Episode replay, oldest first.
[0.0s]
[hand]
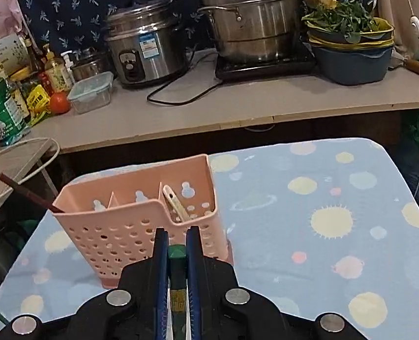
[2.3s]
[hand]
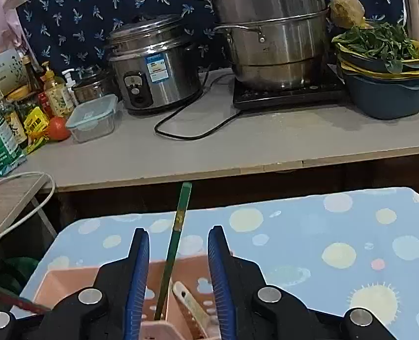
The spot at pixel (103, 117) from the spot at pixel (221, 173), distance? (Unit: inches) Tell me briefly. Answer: About 15.8 inches apart.
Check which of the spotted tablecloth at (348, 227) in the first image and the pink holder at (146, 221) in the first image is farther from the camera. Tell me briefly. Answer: I think the spotted tablecloth.
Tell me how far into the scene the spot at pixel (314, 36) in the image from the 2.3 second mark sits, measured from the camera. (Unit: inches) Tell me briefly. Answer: It's 24.7 inches away.
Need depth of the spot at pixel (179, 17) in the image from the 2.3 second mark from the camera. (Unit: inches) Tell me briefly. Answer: 31.1 inches or so.
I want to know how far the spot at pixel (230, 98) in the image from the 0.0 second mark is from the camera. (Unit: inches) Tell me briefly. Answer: The depth is 29.3 inches.
